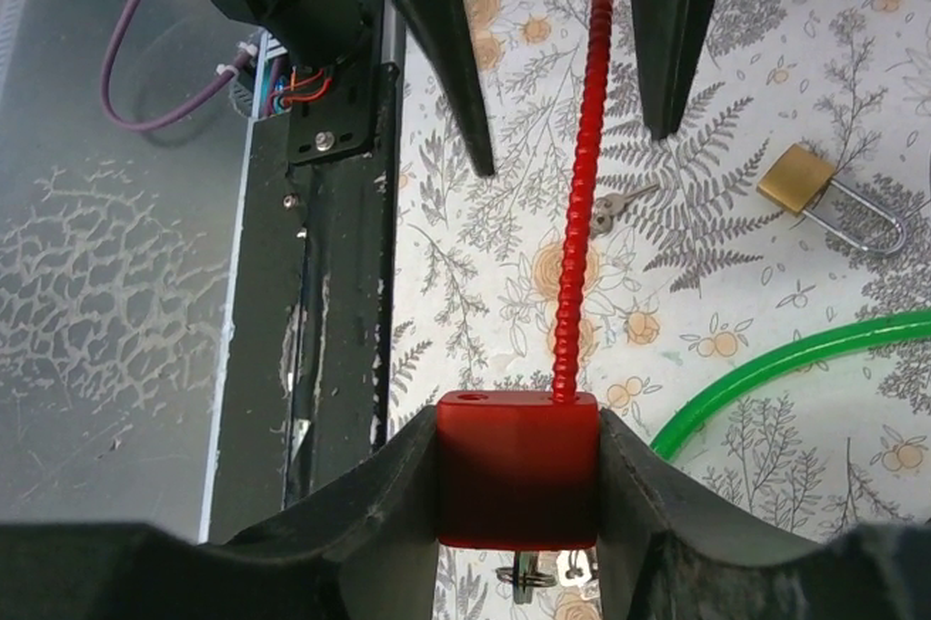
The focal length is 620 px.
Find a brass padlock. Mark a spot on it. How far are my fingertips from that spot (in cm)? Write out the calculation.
Where the fingertips would meet: at (519, 423), depth ≈ 14.9 cm
Brass padlock: at (798, 178), depth ≈ 31.0 cm
Forward = object depth - fingertip depth = 31.0 - 14.9 = 16.1 cm
Right of the fingertips ≈ 14.1 cm
Down from the fingertips ≈ -10.4 cm
Distance = √(forward² + right² + down²) = √(16.1² + 14.1² + (-10.4)²) = 23.8 cm
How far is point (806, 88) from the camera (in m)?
0.332
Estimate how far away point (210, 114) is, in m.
0.496
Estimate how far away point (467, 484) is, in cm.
12.3
